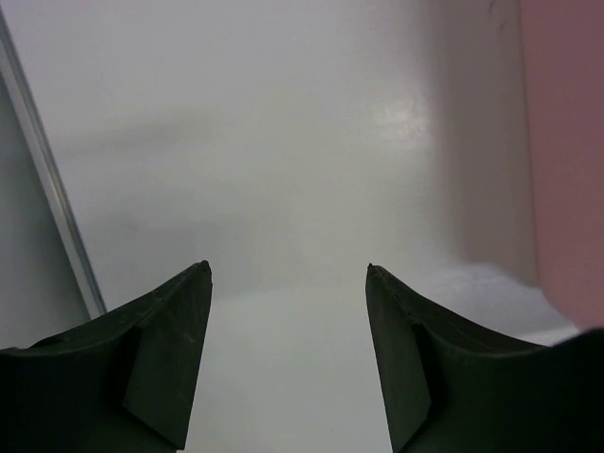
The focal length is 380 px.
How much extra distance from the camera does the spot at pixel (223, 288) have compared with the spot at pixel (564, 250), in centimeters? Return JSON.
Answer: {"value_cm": 6}
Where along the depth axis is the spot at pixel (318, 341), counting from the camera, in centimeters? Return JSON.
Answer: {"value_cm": 33}
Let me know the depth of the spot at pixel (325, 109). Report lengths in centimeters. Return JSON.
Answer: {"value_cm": 28}
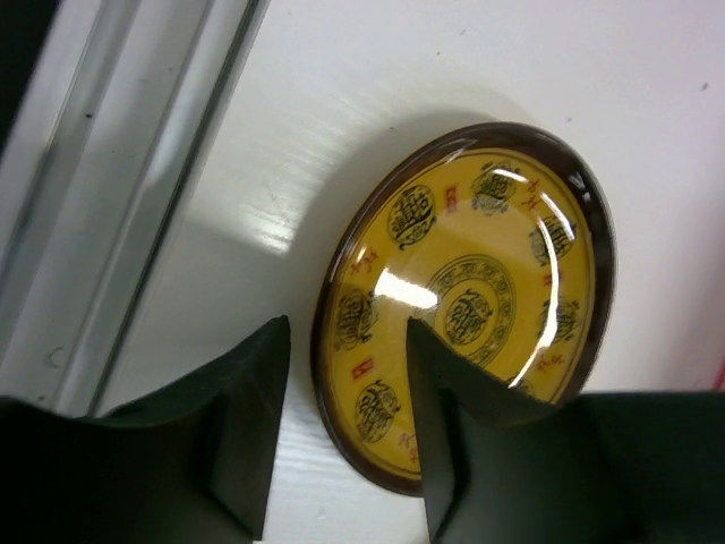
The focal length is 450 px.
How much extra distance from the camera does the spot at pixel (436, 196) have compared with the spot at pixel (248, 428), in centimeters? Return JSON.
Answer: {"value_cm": 6}
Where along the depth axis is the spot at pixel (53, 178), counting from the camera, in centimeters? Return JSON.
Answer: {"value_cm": 12}
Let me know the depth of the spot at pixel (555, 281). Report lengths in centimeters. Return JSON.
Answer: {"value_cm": 20}
